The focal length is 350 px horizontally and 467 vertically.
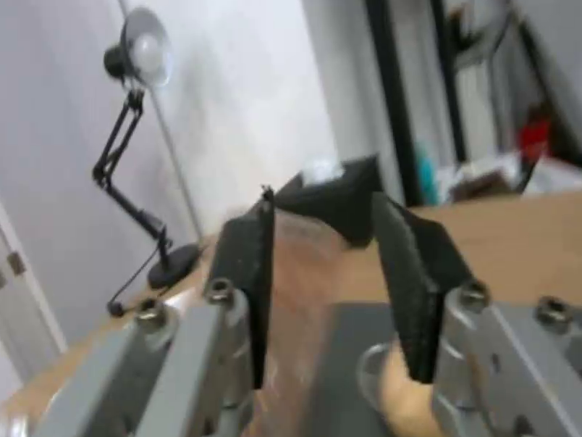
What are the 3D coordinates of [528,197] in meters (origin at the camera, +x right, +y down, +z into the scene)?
(0.375, -0.025, 0.550)

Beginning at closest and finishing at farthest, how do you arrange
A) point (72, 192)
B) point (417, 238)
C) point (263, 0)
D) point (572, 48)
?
point (417, 238), point (263, 0), point (72, 192), point (572, 48)

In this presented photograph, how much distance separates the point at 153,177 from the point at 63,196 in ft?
0.834

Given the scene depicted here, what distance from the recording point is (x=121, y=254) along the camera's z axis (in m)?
1.194

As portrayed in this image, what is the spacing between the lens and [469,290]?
87 mm

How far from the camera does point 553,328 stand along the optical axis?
0.076m

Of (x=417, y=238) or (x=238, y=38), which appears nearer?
(x=417, y=238)

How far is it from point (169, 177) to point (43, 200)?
341 mm

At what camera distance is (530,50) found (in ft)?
6.967

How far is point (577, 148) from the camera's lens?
2154mm

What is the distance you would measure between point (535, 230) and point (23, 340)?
112.1 centimetres

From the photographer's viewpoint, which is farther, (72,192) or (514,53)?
(514,53)

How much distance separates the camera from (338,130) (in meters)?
0.756

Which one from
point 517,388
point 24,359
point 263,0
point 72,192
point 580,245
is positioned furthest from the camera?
point 72,192

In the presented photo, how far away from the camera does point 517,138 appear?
211.4cm

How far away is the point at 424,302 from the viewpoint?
9.2 centimetres

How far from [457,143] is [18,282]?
135.4 cm

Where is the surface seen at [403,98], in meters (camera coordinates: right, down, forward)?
(0.248, -0.199, 0.773)

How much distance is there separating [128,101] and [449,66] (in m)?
0.984

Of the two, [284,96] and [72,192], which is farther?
[72,192]

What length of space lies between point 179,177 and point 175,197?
4.7cm

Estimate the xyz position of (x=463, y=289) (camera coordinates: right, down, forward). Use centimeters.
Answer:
(4.3, 1.3, 8.7)

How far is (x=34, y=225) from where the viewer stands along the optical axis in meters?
0.956
